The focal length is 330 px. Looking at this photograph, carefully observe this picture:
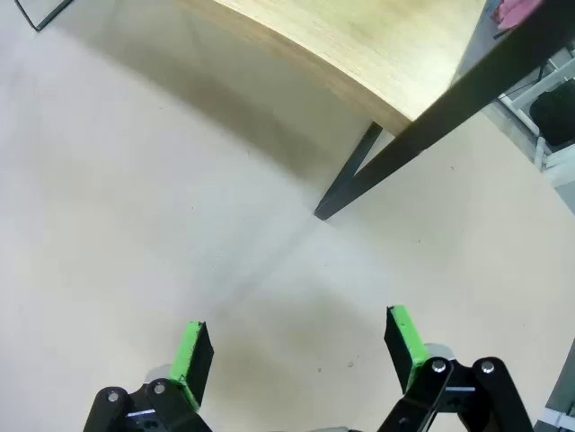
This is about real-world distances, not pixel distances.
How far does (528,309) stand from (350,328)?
176 millimetres

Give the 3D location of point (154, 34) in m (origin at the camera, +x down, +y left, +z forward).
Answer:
(-0.199, 0.133, 0.283)

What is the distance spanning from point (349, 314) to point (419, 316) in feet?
0.195

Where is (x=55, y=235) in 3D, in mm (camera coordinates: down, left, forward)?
(8, 206, 249)

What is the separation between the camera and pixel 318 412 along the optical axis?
232mm

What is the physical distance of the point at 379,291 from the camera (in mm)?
246

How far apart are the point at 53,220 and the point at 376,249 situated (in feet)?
0.939

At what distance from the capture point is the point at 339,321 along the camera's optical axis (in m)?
0.243

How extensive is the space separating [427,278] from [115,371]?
26.9 cm

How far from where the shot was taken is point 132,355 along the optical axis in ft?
0.768

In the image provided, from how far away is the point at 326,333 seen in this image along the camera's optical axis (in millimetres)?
241

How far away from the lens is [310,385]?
235mm

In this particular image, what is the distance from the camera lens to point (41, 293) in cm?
23.9

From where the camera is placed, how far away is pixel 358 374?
23.5 centimetres

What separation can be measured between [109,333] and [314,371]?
17.0 centimetres

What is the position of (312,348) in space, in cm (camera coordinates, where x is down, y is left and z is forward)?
(9.4, -2.3, 24.0)

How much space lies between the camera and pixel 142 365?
23.3cm

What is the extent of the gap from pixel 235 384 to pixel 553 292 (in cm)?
31.0
